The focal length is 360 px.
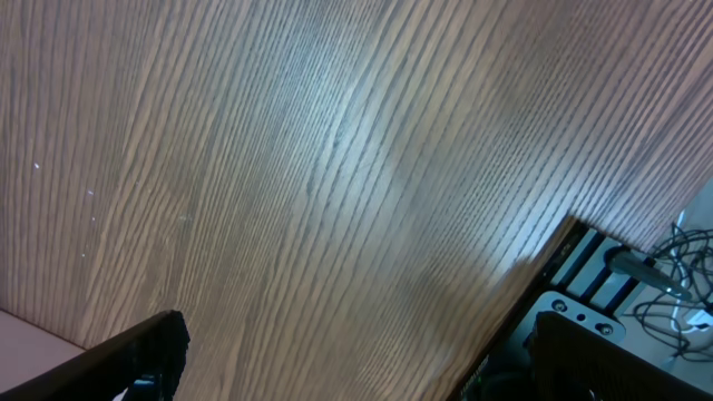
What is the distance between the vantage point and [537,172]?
27.2cm

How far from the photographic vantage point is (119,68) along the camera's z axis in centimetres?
30.3

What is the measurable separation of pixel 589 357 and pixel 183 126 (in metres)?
0.32

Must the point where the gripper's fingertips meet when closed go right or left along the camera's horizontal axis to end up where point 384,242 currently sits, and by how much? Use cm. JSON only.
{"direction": "right", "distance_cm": 2.7}

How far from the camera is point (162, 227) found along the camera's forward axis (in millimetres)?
339

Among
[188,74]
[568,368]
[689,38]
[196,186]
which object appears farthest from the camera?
[196,186]

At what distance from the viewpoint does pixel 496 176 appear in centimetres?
27.8

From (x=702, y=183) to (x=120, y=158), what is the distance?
18.34 inches

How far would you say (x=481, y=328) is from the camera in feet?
1.03

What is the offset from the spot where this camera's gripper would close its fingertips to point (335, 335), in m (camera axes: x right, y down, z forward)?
(-0.016, 0.094, 0.244)

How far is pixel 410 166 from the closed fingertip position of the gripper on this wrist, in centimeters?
20.6

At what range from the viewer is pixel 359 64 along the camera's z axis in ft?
0.89

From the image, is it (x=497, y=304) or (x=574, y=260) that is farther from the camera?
(x=497, y=304)

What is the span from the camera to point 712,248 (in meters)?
0.27

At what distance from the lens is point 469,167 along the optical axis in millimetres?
279

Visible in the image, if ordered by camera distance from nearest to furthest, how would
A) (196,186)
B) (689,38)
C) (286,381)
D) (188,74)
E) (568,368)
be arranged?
(568,368)
(689,38)
(188,74)
(196,186)
(286,381)

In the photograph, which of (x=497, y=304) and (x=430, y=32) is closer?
(x=430, y=32)

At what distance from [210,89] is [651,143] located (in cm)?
33.6

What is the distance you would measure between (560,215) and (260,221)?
0.809 ft

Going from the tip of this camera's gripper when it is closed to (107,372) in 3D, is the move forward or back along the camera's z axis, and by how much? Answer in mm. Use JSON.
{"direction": "back", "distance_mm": 26}

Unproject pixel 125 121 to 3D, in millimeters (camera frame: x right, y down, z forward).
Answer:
(-200, -68, 316)

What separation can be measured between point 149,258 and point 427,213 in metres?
0.27

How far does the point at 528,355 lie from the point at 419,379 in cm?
10.2

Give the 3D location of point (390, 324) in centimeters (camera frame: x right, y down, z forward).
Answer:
(3.4, 11.4, 32.7)

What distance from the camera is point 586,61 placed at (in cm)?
24.7

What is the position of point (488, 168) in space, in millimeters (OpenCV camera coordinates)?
(104, -23, 277)

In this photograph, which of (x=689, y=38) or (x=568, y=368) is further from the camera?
(x=689, y=38)
